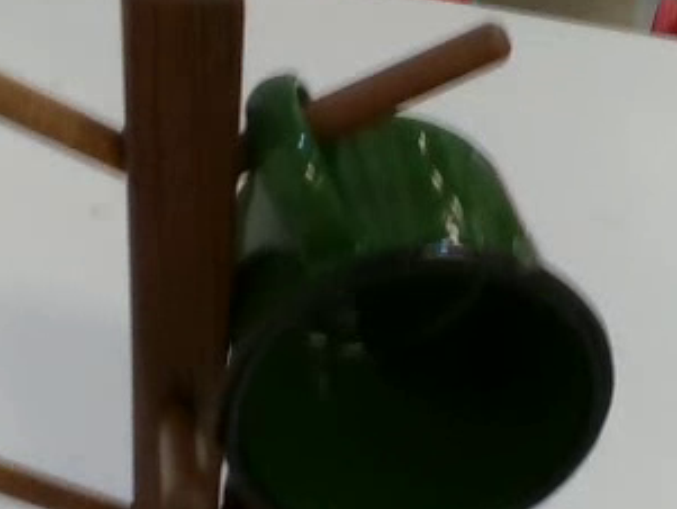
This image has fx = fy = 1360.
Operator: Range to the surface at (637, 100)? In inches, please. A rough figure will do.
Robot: 33 inches
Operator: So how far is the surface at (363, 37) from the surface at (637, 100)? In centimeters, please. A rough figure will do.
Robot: 17 centimeters
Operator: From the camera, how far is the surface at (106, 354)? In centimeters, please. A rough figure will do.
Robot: 63 centimeters
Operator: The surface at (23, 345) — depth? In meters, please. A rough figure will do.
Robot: 0.63 meters
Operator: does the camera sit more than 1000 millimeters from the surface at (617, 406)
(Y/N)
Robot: N
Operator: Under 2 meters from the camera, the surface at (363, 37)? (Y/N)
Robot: Y
